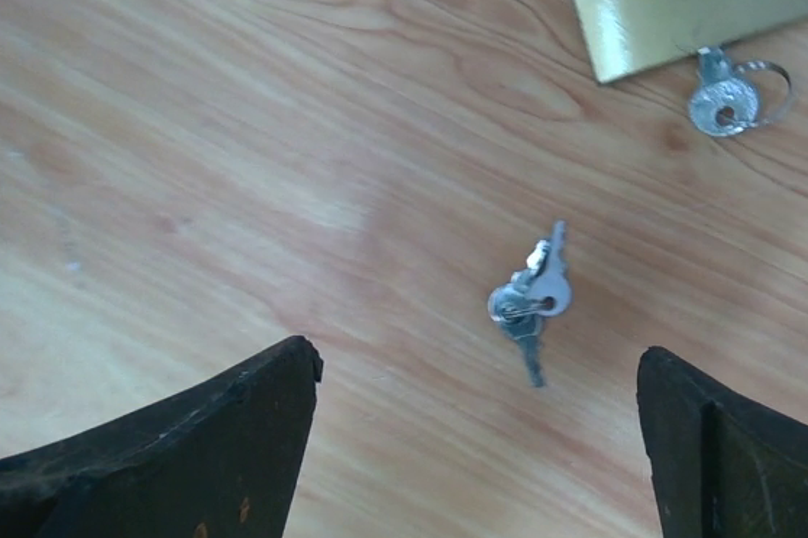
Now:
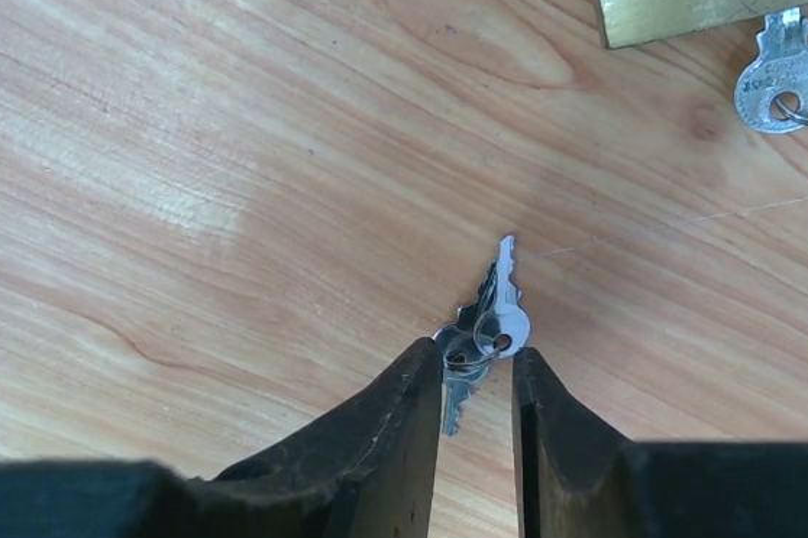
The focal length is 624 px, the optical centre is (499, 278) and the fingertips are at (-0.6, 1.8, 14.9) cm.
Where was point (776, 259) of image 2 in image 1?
[748, 239]
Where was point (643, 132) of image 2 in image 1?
[634, 147]
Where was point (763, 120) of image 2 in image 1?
[713, 127]
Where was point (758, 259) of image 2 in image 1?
[733, 239]
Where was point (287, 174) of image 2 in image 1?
[396, 187]
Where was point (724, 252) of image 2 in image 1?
[705, 234]
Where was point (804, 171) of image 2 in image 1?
[756, 169]
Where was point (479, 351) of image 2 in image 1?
[530, 311]
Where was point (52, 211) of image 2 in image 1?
[246, 219]
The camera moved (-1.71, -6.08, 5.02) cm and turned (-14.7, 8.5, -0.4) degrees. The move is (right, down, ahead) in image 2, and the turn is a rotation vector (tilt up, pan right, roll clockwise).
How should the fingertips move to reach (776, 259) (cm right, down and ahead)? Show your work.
Match in image 1: (748, 239)
Lens distortion: small
Without the rotation = (748, 239) rotated by (14.7, -8.5, 0.4) degrees = (656, 79)
Parallax in y = 79 - 259 = -180 px
Pixels from centre = 79 - 278 = -199 px
Depth = (focal length * move down - pixels from centre * move ahead) / parallax = (624 * (-6.08) - (-199) * 5.02) / (-180) = (-3793.92 - (-998.98)) / (-180) = -2794.94 / (-180) = 15.5 cm
Right of the camera = (x - centre x) * depth / focal length = (776 - 499) * 15.5 / 624 = 6.9 cm
Down from the camera = (y - centre y) * depth / focal length = (259 - 278) * 15.5 / 624 = -0.5 cm
Offset = (right, down, depth) - fingertips = (6.9, -0.5, 15.5) - (-0.6, 1.8, 14.9) = (7.5, -2.3, 0.6) cm
Between the fingers? no
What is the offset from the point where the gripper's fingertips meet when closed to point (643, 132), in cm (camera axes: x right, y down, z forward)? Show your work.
Match in image 1: (634, 147)
Lens distortion: small
Without the rotation = (634, 147) rotated by (14.7, -8.5, 0.4) degrees = (548, -28)
Parallax in y = -28 - 132 = -160 px
Pixels from centre = -28 - 278 = -306 px
Depth = (focal length * move down - pixels from centre * move ahead) / parallax = (624 * (-6.08) - (-306) * 5.02) / (-160) = (-3793.92 - (-1536.12)) / (-160) = -2257.8 / (-160) = 14.1 cm
Right of the camera = (x - centre x) * depth / focal length = (643 - 499) * 14.1 / 624 = 3.3 cm
Down from the camera = (y - centre y) * depth / focal length = (132 - 278) * 14.1 / 624 = -3.3 cm
Offset = (right, down, depth) - fingertips = (3.3, -3.3, 14.1) - (-0.6, 1.8, 14.9) = (3.9, -5.1, -0.8) cm
Between the fingers? no
